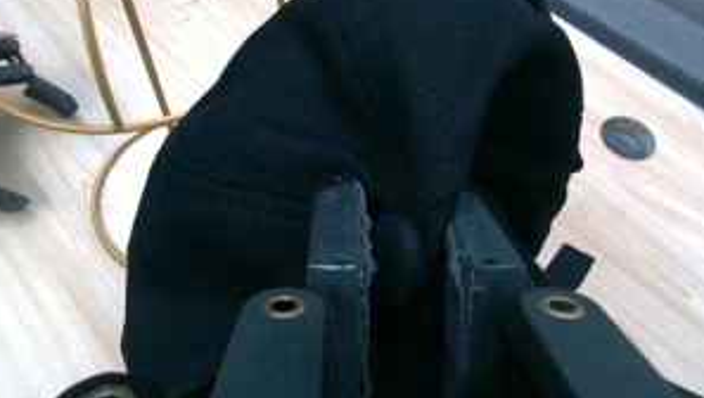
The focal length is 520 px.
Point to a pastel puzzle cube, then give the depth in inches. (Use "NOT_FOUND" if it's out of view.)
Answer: NOT_FOUND
